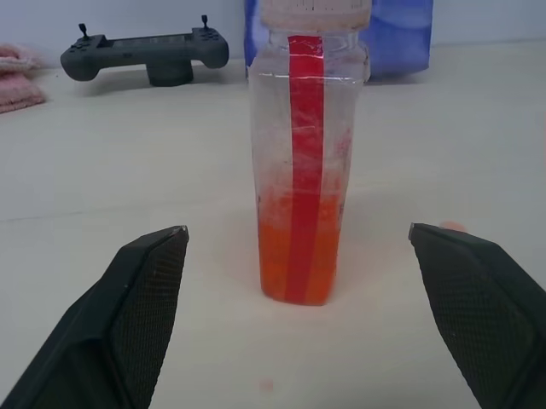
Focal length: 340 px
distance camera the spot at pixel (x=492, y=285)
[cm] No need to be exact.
7 cm

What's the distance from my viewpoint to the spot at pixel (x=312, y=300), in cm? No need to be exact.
20 cm

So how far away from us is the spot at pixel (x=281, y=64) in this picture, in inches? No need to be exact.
5 in

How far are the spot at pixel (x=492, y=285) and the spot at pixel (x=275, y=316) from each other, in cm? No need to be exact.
14 cm

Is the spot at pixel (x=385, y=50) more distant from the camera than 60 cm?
Nope

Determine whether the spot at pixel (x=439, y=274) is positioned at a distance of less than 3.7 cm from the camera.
Nope

